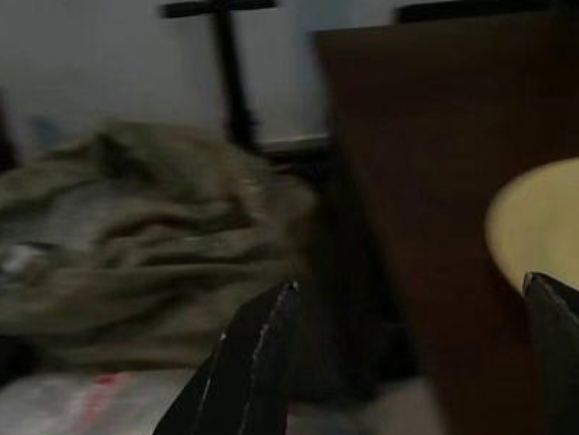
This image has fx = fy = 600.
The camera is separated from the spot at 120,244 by 877 millimetres.
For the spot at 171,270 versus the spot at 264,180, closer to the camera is the spot at 171,270.
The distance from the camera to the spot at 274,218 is 939 millimetres.
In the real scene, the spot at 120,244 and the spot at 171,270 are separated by 92 millimetres, point to point.
